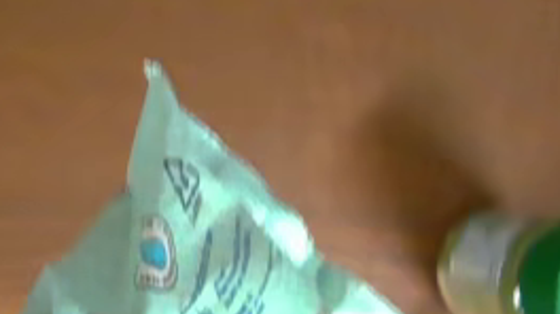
Quick check: how far is the spot at pixel [391, 88] from the spot at pixel [478, 272], in cm? Answer in JSON.
=> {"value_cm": 10.9}
What's the camera depth reading for the spot at pixel [552, 105], in cm? Answer in JSON.
=> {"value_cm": 45.7}
Does the spot at pixel [391, 88] appear closer to the camera than the spot at pixel [7, 274] in this picture? Answer in JSON.
=> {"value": false}
At what distance from the camera does the spot at pixel [109, 177] appear, in cm? Answer in JSON.
=> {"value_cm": 33.9}
The spot at pixel [478, 272] is how far from the camera, in cm? Answer in JSON.
=> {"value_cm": 38.9}
